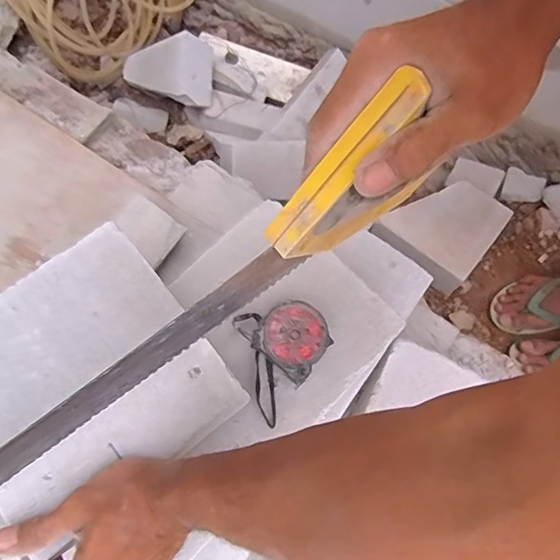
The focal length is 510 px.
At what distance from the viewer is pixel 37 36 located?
2.984 feet

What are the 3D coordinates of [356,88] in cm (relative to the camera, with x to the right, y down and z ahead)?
(3.9, -9.7, 26.1)

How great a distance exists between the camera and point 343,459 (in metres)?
0.233

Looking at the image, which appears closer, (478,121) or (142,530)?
(478,121)

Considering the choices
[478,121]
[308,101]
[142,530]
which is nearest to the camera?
[478,121]

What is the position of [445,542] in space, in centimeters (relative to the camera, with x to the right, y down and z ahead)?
(5.7, 9.1, 17.8)

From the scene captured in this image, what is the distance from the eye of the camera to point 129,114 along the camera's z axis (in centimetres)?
101.4

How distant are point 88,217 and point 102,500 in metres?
0.433

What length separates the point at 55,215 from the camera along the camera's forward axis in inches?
26.59

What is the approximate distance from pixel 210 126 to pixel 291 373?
0.646m

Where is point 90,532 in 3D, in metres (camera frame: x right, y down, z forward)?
(-0.129, 0.171, 0.349)

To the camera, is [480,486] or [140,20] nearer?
[480,486]

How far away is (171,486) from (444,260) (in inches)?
27.02

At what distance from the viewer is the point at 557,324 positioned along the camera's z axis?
0.898 metres

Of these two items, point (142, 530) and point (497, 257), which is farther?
point (497, 257)

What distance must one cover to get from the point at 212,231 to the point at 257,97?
16.53 inches

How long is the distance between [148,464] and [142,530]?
0.141 ft

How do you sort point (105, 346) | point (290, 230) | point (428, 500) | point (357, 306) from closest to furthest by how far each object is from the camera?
point (428, 500) < point (290, 230) < point (105, 346) < point (357, 306)

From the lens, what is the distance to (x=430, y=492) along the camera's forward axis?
0.624 ft

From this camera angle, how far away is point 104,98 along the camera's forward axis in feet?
3.420

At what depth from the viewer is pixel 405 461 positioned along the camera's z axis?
0.208m

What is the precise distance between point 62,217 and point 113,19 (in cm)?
57.2

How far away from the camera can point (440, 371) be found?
609 millimetres
